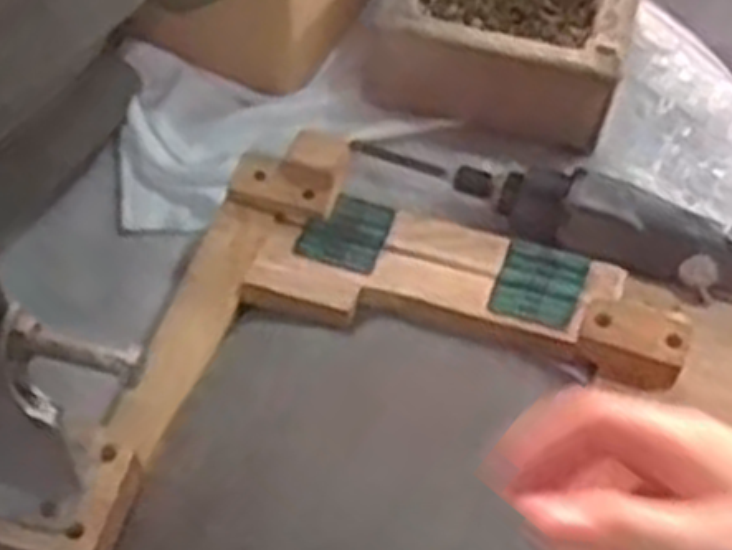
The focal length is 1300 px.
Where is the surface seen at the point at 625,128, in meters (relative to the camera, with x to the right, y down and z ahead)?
(0.174, -0.098, 0.889)

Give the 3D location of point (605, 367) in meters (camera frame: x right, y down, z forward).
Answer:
(0.133, 0.051, 0.723)

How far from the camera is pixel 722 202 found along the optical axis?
86.5cm

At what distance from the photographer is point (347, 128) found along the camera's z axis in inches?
34.99

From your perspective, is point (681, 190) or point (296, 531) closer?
point (296, 531)

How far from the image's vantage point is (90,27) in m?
0.747

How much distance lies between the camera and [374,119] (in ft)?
2.942

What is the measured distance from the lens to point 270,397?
0.693 meters

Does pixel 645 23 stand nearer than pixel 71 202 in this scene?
No

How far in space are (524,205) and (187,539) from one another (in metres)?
0.318

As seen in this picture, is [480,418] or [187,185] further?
[187,185]

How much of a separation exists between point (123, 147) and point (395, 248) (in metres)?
0.210

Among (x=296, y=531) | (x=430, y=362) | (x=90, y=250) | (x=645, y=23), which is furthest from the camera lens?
(x=645, y=23)

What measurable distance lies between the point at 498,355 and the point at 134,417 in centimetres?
20.0

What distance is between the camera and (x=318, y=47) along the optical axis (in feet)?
2.767

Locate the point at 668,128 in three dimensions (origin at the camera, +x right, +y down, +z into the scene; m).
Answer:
(0.205, -0.099, 0.899)

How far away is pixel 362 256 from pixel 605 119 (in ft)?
0.747

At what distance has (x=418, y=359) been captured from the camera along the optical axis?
71.4 centimetres

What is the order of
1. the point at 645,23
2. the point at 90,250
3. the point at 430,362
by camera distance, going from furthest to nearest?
the point at 645,23 > the point at 90,250 > the point at 430,362

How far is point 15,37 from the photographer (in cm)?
70.1

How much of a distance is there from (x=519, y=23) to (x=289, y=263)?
0.277 meters

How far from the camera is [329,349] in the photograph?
71.3cm

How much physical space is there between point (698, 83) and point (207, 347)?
0.428 m
